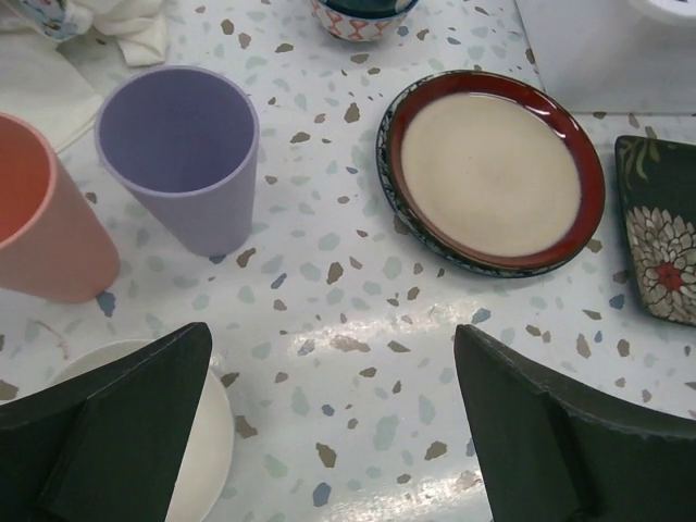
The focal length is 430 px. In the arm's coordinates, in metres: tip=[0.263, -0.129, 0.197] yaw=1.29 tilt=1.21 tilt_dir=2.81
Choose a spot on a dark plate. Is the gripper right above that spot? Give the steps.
Dark plate: at (450, 82)
Spot straight below the gripper: (310, 385)
Offset right in the picture: about 0.122 m
Offset up in the picture: about 0.274 m
Picture right, in the arm's axes = (cos(yaw), sin(yaw)) = (cos(1.29), sin(1.29)) = (0.277, 0.961)
Picture up, in the arm's axes = (-sin(yaw), cos(yaw)) = (-0.961, 0.277)
Move = offset right * picture right + offset up * picture up = 0.122 * (0.277, 0.961) + 0.274 * (-0.961, 0.277) = (-0.230, 0.193) m
Target = tip + move = (0.263, -0.129) + (-0.230, 0.193) = (0.033, 0.064) m
Length of the move = sqrt((-0.230)^2 + 0.193^2) = 0.300 m
Lined up (within 0.02 m)? 0.300 >= 0.02, so no
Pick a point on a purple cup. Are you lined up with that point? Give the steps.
Purple cup: at (177, 129)
Spot straight below the gripper: (310, 385)
Offset right in the picture: about -0.094 m
Offset up in the picture: about 0.151 m
Picture right, in the arm's axes = (cos(yaw), sin(yaw)) = (cos(1.29), sin(1.29)) = (0.277, 0.961)
Picture up, in the arm's axes = (-sin(yaw), cos(yaw)) = (-0.961, 0.277)
Move = offset right * picture right + offset up * picture up = -0.094 * (0.277, 0.961) + 0.151 * (-0.961, 0.277) = (-0.171, -0.049) m
Target = tip + move = (0.263, -0.129) + (-0.171, -0.049) = (0.092, -0.178) m
Length of the move = sqrt((-0.171)^2 + (-0.049)^2) = 0.178 m
Lined up (within 0.02 m)? 0.178 >= 0.02, so no
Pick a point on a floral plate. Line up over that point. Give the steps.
Floral plate: at (654, 168)
Spot straight below the gripper: (310, 385)
Offset right in the picture: about 0.338 m
Offset up in the picture: about 0.212 m
Picture right, in the arm's axes = (cos(yaw), sin(yaw)) = (cos(1.29), sin(1.29)) = (0.277, 0.961)
Picture up, in the arm's axes = (-sin(yaw), cos(yaw)) = (-0.961, 0.277)
Move = offset right * picture right + offset up * picture up = 0.338 * (0.277, 0.961) + 0.212 * (-0.961, 0.277) = (-0.110, 0.384) m
Target = tip + move = (0.263, -0.129) + (-0.110, 0.384) = (0.153, 0.255) m
Length of the move = sqrt((-0.110)^2 + 0.384^2) = 0.399 m
Lined up to begin with (within 0.02 m)? 0.399 >= 0.02, so no
